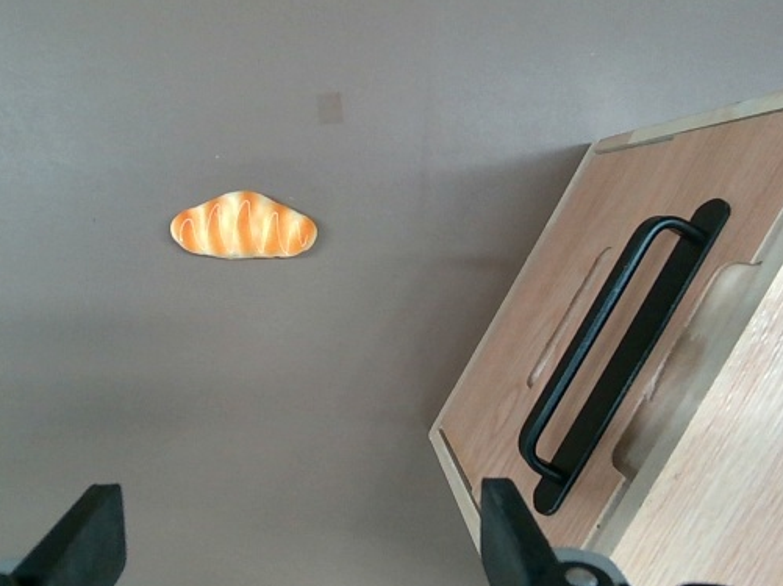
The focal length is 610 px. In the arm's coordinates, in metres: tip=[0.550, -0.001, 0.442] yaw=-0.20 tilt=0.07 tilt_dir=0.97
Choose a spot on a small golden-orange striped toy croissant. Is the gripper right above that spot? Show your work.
Small golden-orange striped toy croissant: pixel (243, 227)
Spot straight below the gripper: (317, 275)
Offset right in the image ≈ -0.067 m
Offset up in the image ≈ 0.049 m
Image right, in the arm's axes = (cos(yaw), sin(yaw)) = (cos(-0.20), sin(-0.20)) = (0.980, -0.199)
Image up, in the arm's axes = (-sin(yaw), cos(yaw)) = (0.199, 0.980)
Move = offset right * image right + offset up * image up = -0.067 * (0.980, -0.199) + 0.049 * (0.199, 0.980) = (-0.056, 0.061) m
Target = tip + move = (0.550, -0.001) + (-0.056, 0.061) = (0.494, 0.060) m
Length of the move = sqrt((-0.056)^2 + 0.061^2) = 0.083 m
Lined up (within 0.02 m)? 0.083 >= 0.02, so no
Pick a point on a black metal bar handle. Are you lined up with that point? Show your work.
Black metal bar handle: pixel (632, 360)
Spot straight below the gripper: (317, 275)
Offset right in the image ≈ 0.179 m
Offset up in the image ≈ -0.019 m
Image right, in the arm's axes = (cos(yaw), sin(yaw)) = (cos(-0.20), sin(-0.20)) = (0.980, -0.199)
Image up, in the arm's axes = (-sin(yaw), cos(yaw)) = (0.199, 0.980)
Move = offset right * image right + offset up * image up = 0.179 * (0.980, -0.199) + (-0.019) * (0.199, 0.980) = (0.172, -0.054) m
Target = tip + move = (0.550, -0.001) + (0.172, -0.054) = (0.722, -0.055) m
Length of the move = sqrt(0.172^2 + (-0.054)^2) = 0.180 m
Lined up (within 0.02 m)? 0.180 >= 0.02, so no
